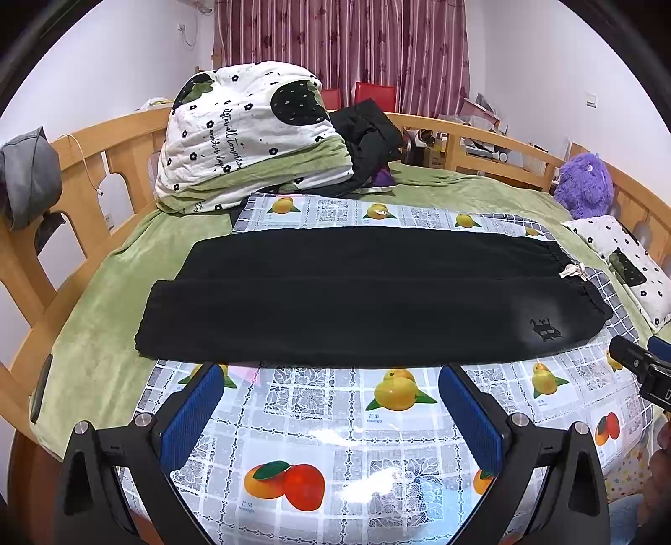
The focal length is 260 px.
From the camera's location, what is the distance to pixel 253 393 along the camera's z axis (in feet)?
0.938

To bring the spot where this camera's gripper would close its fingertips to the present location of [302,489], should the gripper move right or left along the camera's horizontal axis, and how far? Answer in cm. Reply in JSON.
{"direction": "left", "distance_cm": 2.8}

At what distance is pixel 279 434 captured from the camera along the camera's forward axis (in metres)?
0.247

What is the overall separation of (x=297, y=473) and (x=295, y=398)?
0.304ft

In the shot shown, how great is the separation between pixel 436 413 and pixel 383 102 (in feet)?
7.604

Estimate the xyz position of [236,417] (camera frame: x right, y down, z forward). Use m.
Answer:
(-0.110, 0.146, 0.258)

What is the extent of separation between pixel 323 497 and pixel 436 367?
218mm

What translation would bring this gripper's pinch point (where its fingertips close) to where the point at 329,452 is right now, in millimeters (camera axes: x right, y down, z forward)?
(-2, 136, 103)

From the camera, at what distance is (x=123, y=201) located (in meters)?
0.569

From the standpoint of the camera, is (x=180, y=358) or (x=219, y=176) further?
(x=219, y=176)

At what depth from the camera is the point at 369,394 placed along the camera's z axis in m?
0.291

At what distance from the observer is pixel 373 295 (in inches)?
15.42

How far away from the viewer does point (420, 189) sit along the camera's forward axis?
0.831 meters

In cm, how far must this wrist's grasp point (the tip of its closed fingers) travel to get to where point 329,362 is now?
20.1

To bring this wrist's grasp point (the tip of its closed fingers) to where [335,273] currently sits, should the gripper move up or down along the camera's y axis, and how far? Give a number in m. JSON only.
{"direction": "up", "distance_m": 0.064}

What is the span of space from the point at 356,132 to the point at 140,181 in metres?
0.750

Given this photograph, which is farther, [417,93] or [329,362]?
[417,93]

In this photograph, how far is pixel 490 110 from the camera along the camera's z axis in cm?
146.9

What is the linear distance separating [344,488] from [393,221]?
1.877 feet

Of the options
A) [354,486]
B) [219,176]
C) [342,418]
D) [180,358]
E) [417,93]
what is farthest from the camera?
[417,93]

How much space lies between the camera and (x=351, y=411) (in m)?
0.274

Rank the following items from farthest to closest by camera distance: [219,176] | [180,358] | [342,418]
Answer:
[219,176] > [180,358] > [342,418]

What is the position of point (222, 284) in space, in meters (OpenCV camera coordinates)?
(-0.181, -0.011, 0.401)

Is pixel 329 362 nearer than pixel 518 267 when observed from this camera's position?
Yes

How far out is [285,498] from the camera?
19.3 cm

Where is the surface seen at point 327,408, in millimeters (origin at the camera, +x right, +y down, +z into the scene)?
(-4, 136, 276)

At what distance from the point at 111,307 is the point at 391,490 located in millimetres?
570
